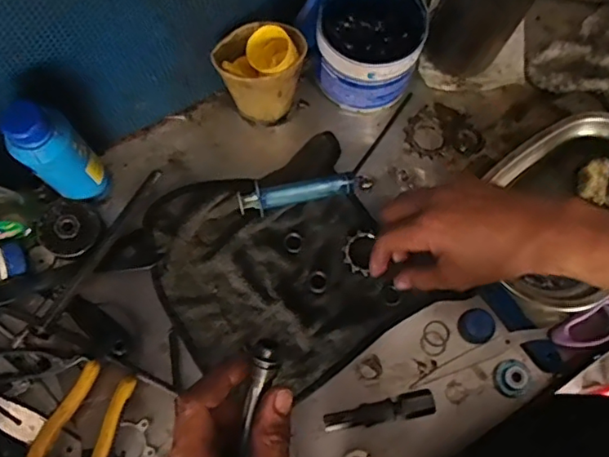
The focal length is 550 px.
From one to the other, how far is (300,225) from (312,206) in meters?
0.02

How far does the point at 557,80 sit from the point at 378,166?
0.21 meters

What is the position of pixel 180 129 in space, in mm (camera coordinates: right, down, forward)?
(-128, -102, 571)

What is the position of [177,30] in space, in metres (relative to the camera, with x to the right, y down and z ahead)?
(-0.111, -0.173, 0.483)

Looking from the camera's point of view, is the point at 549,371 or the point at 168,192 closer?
the point at 549,371

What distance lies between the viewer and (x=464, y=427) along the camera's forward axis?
1.593ft

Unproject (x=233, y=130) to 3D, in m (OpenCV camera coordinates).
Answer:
(-0.074, -0.103, 0.577)

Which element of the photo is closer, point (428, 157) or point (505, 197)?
point (505, 197)

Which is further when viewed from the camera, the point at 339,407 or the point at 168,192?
the point at 168,192

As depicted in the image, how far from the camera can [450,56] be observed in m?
0.58

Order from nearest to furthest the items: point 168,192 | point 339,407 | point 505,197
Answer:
point 505,197 → point 339,407 → point 168,192

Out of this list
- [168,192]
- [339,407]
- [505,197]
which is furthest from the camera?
[168,192]

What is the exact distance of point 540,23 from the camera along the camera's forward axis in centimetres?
62.0

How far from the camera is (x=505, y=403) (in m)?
0.49

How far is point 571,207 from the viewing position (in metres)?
0.41

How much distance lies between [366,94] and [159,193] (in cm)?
22.5

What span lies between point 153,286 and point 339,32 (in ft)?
1.03

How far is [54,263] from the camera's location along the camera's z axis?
0.53 meters

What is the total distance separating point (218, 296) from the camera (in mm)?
520

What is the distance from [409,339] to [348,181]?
160 millimetres

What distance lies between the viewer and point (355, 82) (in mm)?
521

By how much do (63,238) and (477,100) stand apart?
0.44 m

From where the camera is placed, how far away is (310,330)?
0.51m
